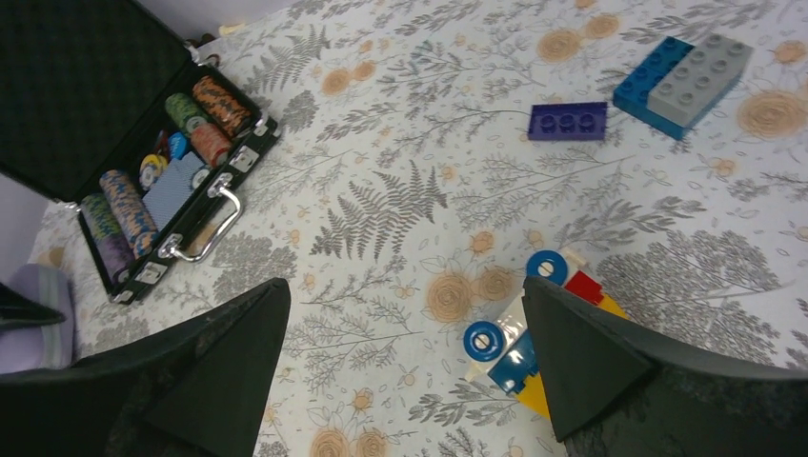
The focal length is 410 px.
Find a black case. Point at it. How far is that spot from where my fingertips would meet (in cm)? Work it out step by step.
Where the fingertips would meet: pixel (405, 283), depth ≈ 14.9 cm
Black case: pixel (96, 61), depth ≈ 55.5 cm
Forward = object depth − fingertip depth = 55.5 − 14.9 = 40.6 cm
Right of the fingertips ≈ -42.4 cm
Down from the fingertips ≈ -25.3 cm
Total distance = √(forward² + right² + down²) = √(40.6² + (-42.4)² + (-25.3)²) = 63.9 cm
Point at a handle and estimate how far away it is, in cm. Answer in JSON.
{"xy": [170, 251], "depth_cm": 48.7}
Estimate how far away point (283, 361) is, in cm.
40.7
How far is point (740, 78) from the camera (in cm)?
31.9
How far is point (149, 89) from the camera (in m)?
0.593
